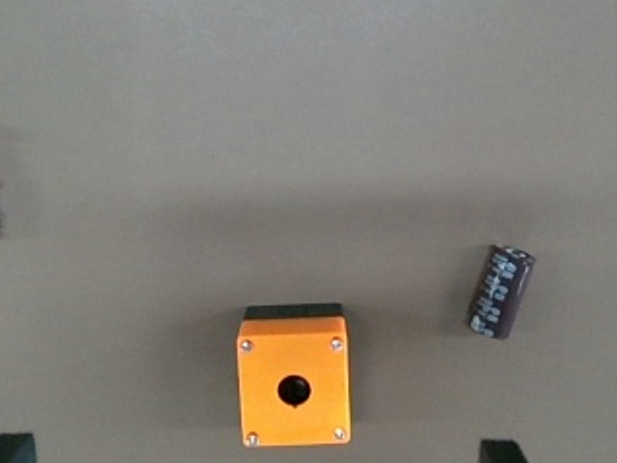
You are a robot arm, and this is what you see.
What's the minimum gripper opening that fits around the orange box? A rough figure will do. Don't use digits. Seventy-two millimetres
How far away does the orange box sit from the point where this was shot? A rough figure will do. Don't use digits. Four hundred ninety-five millimetres
